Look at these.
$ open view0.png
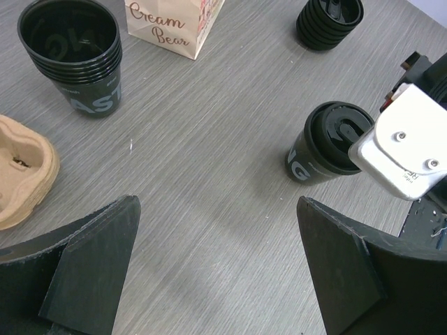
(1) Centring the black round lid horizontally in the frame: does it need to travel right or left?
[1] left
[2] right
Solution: [1]
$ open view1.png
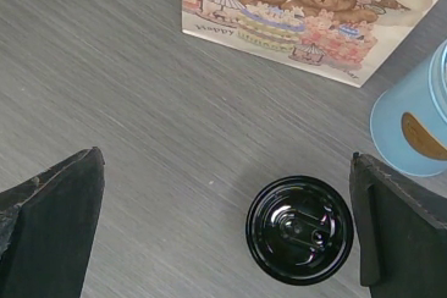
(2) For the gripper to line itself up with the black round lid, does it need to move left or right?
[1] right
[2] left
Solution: [1]
